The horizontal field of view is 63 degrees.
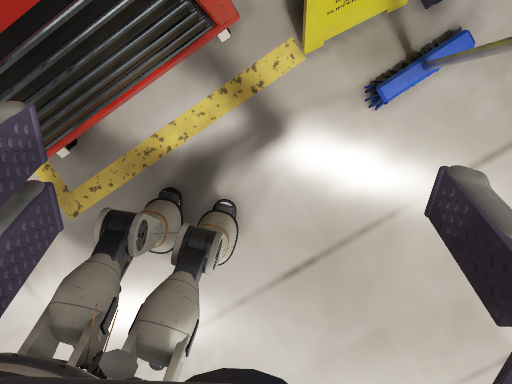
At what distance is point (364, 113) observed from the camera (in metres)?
1.174

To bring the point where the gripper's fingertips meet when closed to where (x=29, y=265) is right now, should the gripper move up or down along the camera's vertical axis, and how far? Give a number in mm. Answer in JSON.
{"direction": "down", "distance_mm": 25}

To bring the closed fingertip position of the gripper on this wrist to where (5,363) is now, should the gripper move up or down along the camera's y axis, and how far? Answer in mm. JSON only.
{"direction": "down", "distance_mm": 185}

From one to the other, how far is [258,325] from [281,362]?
0.150 meters

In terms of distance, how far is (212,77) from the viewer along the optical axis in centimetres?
118.6

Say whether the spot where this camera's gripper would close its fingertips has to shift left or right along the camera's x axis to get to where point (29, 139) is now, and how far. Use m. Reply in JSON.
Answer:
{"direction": "left", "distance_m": 0.060}

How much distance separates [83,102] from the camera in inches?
35.50

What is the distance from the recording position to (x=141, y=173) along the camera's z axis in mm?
1262

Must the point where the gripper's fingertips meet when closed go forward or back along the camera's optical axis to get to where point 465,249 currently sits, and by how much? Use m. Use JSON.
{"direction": "back", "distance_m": 0.020}

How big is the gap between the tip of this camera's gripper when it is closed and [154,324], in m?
0.619

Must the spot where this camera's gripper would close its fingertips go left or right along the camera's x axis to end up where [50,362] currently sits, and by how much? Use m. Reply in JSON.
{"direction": "left", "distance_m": 0.220}

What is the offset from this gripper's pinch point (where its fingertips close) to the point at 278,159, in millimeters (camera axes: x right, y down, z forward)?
(70, -91, 1088)

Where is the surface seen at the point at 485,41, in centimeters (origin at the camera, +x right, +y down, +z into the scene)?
(61.2, -40.1, 111.1)

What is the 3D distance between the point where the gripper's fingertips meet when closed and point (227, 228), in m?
0.987

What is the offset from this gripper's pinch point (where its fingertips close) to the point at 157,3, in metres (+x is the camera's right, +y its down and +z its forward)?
(-0.135, -0.261, 0.453)

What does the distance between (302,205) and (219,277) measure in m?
0.349

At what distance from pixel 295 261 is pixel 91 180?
674mm

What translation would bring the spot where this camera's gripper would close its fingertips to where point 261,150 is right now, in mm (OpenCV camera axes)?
(20, -118, 1086)

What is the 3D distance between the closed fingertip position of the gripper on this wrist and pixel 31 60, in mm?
567

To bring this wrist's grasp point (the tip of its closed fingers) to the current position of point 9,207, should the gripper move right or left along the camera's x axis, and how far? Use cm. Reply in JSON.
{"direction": "left", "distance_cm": 6.6}
